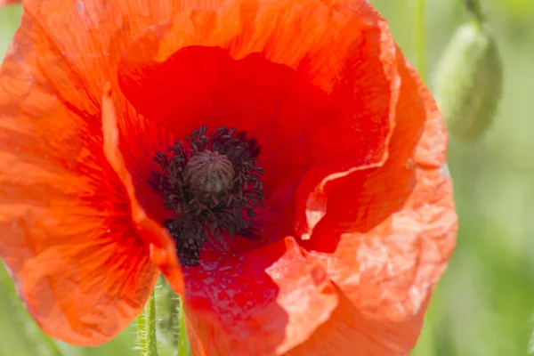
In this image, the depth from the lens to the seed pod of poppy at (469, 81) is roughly 236 mm.
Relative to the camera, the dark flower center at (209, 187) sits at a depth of 191 mm.
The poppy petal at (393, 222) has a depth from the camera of 179 mm.
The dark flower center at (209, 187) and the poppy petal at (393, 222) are 28 mm apart.
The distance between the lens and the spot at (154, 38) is 172 mm.
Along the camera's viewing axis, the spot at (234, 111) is 196 mm out.
